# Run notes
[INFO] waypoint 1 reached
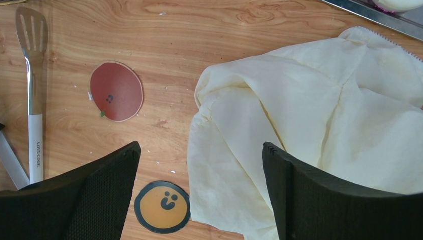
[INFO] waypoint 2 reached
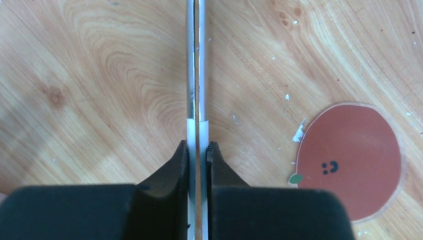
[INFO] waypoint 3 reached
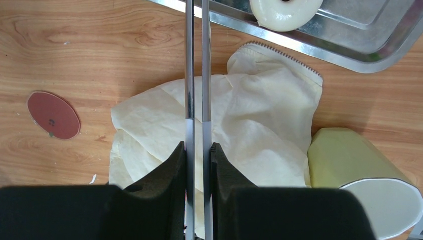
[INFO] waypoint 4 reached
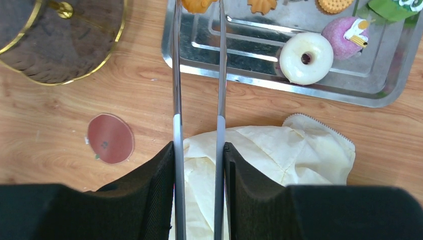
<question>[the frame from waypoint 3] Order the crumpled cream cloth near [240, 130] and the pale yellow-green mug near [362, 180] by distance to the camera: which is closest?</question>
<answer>It looks like the pale yellow-green mug is nearer.</answer>
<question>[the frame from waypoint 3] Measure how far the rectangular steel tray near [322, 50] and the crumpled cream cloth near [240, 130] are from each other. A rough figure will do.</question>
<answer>It's about 13 centimetres.</answer>
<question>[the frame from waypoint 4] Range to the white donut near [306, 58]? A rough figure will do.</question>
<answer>30 centimetres, roughly.</answer>
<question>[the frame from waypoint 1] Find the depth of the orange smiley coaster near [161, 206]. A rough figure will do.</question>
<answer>33 centimetres or so.</answer>
